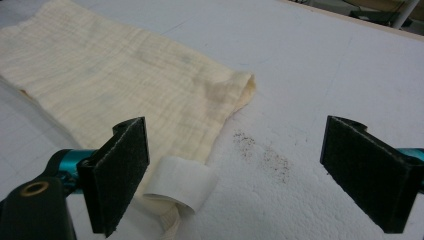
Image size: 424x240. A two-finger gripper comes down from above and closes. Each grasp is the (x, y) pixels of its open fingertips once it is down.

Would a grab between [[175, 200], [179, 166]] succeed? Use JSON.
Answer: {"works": false, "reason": "too_narrow"}

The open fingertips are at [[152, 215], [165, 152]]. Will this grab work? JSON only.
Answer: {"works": true}

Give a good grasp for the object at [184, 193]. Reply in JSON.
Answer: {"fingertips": [[170, 228], [182, 147]]}

